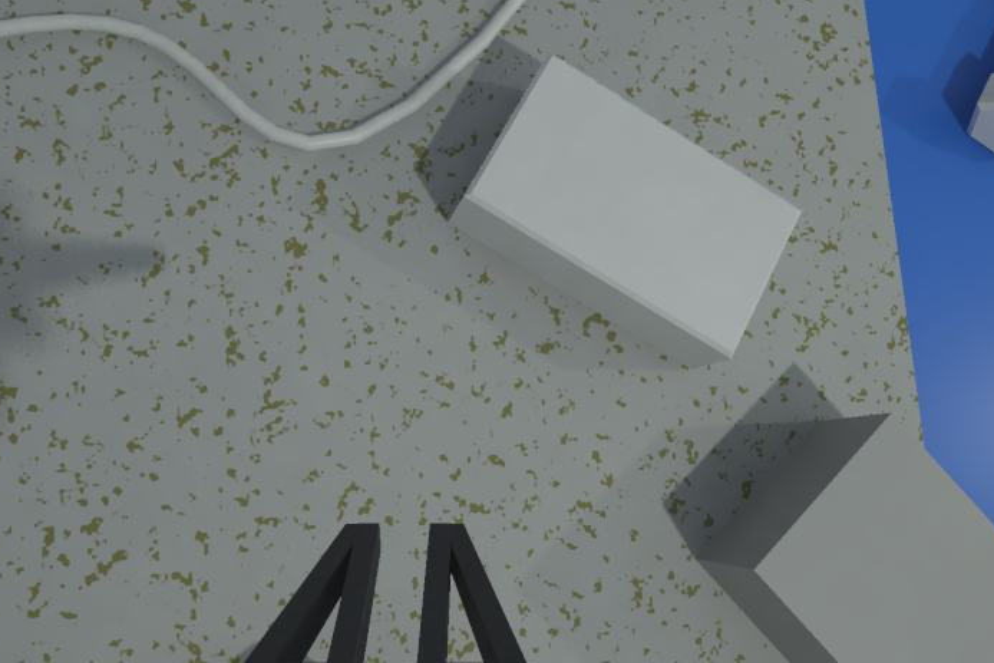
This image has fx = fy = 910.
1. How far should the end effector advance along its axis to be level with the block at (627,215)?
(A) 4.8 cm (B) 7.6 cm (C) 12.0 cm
C
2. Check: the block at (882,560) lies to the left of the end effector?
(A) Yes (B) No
B
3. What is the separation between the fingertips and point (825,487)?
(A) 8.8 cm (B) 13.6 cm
B
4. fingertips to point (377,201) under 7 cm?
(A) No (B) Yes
A
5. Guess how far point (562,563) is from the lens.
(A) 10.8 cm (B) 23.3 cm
B
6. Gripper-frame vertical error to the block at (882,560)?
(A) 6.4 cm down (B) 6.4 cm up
A
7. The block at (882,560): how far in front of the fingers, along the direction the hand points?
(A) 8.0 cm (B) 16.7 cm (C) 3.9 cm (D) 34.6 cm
A
